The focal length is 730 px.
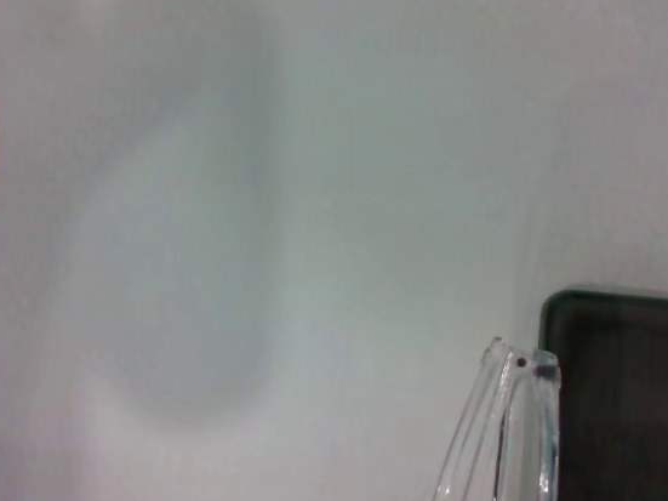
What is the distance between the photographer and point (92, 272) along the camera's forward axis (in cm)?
28.4

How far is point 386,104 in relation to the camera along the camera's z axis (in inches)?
10.73

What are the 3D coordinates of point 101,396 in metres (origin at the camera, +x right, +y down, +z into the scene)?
(-0.088, 0.055, 0.280)

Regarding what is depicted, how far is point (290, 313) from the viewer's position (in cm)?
27.2

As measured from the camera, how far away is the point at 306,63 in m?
0.278

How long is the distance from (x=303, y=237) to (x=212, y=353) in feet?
0.182

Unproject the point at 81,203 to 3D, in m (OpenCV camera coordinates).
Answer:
(-0.098, -0.018, 0.286)

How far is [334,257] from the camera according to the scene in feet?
0.890

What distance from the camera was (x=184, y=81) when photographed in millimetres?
284

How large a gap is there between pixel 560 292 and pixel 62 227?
0.620 ft

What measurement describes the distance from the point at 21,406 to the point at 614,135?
24.2 cm

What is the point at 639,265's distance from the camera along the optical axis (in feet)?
0.843

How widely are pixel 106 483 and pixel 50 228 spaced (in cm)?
10.0

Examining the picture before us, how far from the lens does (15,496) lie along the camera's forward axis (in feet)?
0.924

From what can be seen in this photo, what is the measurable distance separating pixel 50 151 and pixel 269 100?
90 mm

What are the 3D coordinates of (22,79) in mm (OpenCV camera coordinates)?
(-124, -68, 293)

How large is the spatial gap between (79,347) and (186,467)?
2.43 inches

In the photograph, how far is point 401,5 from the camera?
0.899 ft
